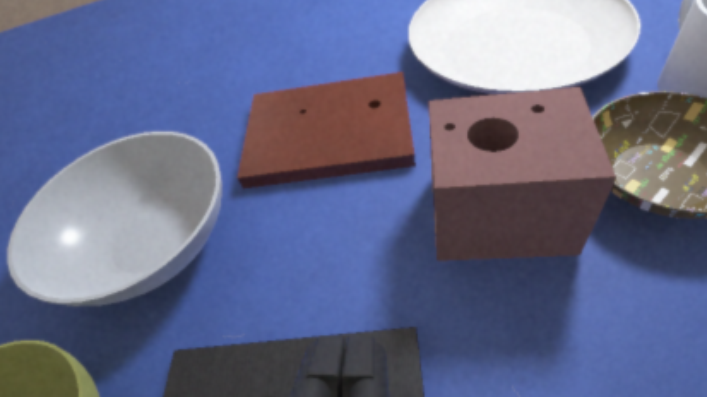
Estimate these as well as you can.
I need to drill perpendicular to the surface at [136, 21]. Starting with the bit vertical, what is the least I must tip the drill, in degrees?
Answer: 0 degrees
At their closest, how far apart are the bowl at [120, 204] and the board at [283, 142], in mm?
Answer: 21 mm
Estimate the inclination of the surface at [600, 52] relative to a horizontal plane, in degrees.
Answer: 25 degrees
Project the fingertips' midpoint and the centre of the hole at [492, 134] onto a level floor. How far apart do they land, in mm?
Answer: 166 mm
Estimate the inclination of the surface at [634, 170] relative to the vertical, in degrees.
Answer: 90 degrees
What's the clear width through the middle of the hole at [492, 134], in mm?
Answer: 31 mm
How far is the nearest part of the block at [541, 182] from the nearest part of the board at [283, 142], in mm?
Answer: 20 mm
